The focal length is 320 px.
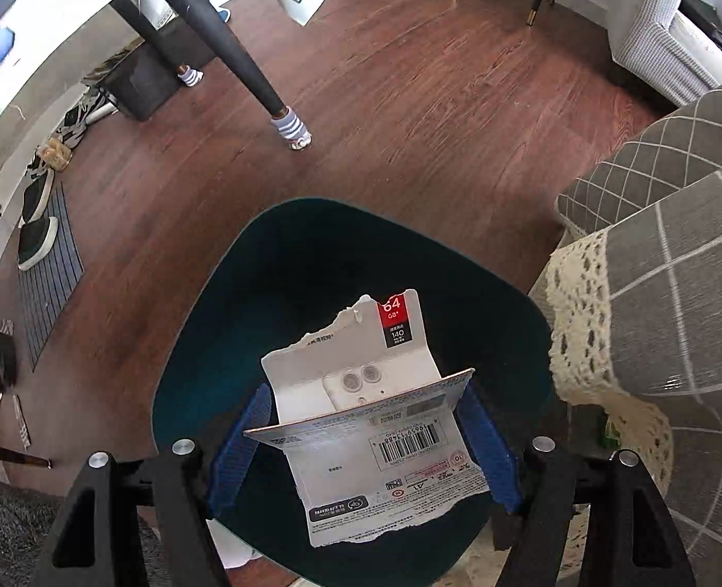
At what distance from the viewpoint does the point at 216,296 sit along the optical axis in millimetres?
203

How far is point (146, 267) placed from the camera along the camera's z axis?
545 millimetres

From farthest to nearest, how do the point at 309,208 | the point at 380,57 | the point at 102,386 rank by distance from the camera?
1. the point at 380,57
2. the point at 102,386
3. the point at 309,208

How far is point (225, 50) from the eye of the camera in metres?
0.327

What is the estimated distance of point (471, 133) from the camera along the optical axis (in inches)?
21.23

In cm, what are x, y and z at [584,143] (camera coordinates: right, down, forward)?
(48.5, -32.9, 51.1)

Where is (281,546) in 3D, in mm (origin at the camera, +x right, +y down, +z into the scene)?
(-51, 161, 152)

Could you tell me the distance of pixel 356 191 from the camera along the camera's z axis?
0.528m

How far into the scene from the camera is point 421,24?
677 millimetres

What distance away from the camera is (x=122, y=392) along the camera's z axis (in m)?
0.482

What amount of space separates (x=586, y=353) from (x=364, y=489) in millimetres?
100

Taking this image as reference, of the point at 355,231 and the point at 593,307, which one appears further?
the point at 355,231

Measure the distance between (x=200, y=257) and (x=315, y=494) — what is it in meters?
0.528

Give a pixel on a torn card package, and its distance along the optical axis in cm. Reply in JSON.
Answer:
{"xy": [380, 445], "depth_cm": 11.6}

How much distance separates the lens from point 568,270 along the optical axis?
11.9cm

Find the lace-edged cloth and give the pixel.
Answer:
[588,341]

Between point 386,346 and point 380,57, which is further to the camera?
point 380,57

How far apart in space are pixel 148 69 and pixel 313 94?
0.521 m

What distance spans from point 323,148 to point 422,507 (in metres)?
0.593

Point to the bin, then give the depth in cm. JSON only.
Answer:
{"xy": [198, 373], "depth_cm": 20.9}
